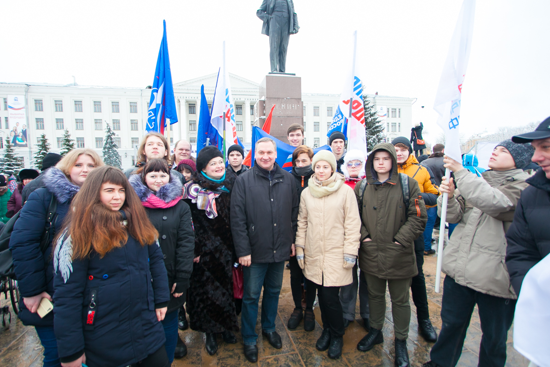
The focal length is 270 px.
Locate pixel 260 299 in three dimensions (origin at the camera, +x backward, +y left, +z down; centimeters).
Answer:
(-375, 21, 164)

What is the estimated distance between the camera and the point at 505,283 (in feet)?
6.13

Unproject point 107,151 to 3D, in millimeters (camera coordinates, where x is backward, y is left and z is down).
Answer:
(-33460, 21274, -3999)

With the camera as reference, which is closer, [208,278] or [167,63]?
[208,278]

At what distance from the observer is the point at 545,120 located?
1375mm

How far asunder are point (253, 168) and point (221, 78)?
2794 mm

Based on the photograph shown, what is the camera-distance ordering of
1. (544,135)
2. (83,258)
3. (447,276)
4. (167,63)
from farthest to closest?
1. (167,63)
2. (447,276)
3. (83,258)
4. (544,135)

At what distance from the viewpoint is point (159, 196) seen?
2.18m

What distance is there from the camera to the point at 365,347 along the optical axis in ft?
8.39

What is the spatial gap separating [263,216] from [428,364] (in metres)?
1.88

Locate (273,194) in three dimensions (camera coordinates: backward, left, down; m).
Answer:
(-2.64, 0.02, 0.11)

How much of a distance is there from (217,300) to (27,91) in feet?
201

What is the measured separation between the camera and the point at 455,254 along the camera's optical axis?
215 centimetres

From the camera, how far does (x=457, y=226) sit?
7.26ft

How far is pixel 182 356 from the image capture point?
2542 mm

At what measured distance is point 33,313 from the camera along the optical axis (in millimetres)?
1711

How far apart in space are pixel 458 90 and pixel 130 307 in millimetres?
2964

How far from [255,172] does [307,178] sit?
80 centimetres

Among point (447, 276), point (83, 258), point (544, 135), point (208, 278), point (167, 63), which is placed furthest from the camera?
point (167, 63)

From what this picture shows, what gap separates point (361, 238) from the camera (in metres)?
2.59

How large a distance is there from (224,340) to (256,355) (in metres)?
0.49

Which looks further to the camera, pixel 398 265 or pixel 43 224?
pixel 398 265

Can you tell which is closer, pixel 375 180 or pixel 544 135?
pixel 544 135
